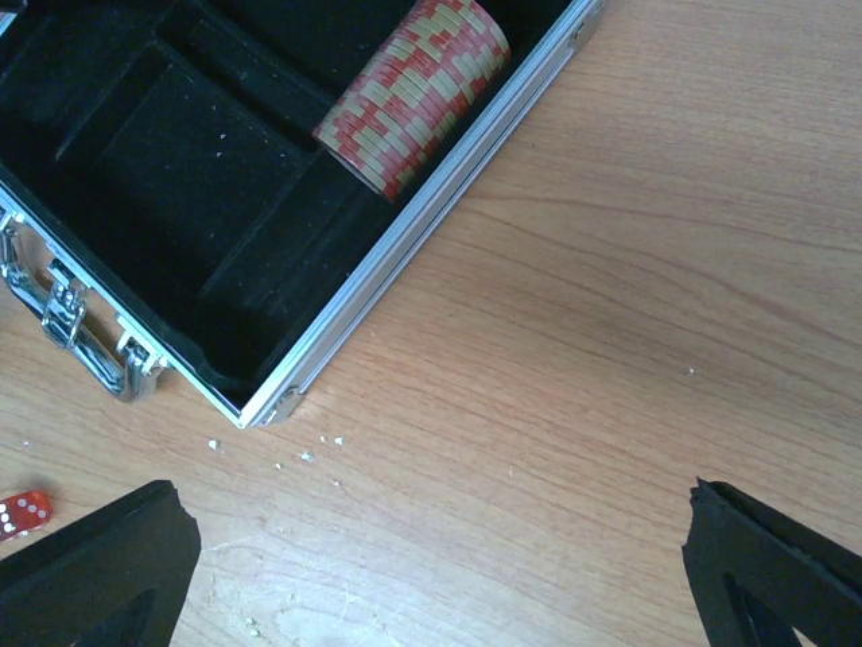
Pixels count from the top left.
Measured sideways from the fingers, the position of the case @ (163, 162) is 12.2 cm to the left.
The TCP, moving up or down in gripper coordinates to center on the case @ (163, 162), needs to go 3.6 cm up.
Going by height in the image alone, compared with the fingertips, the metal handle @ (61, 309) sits higher.
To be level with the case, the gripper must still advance 16.4 cm.
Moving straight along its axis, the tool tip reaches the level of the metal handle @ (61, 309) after 13.0 cm.
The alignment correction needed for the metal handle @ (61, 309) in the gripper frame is 16.2 cm to the left and 2.0 cm down.
